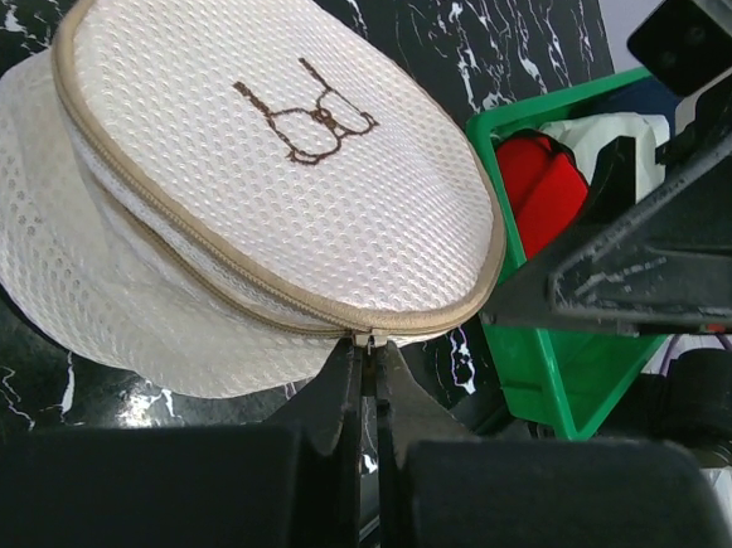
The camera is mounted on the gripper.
- How far is the point at (227, 24) from where the picture was taken?
- 154 millimetres.
- Please tell me the depth of the point at (445, 258) as seen from the camera.
- 149 millimetres.
- how far apart the point at (393, 371) and the point at (227, 24)
- 119 millimetres.
- What depth would a depth sensor at the camera report for the point at (442, 272)?
- 146 millimetres.
- From the camera's viewpoint, is the point at (216, 232) closer in than the point at (589, 350)?
- Yes.
- Which is closest to the camera between the point at (393, 371) and the point at (675, 367)?
- The point at (393, 371).
